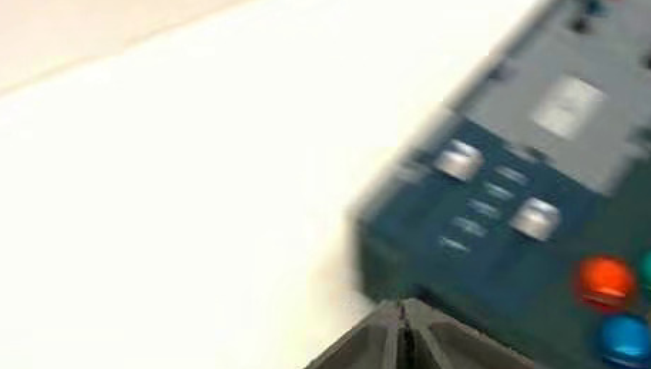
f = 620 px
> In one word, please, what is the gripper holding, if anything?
Nothing
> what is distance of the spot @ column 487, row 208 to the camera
around 35.5 cm
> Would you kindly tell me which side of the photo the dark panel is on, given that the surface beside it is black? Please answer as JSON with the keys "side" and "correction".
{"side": "right", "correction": "The surface beside the panel is white, not black."}
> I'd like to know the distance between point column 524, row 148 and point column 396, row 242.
around 10.4 cm
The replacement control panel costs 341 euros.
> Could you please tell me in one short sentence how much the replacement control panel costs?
The replacement control panel costs 341 euros.
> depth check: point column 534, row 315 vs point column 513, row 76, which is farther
point column 513, row 76
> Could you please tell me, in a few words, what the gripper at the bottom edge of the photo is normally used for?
Grasping and moving objects
